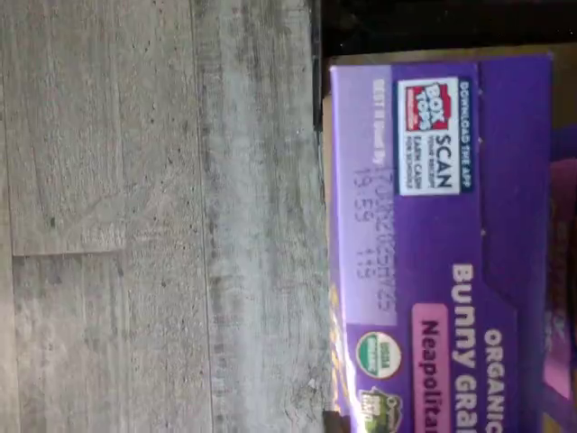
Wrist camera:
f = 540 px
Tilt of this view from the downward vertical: 2°
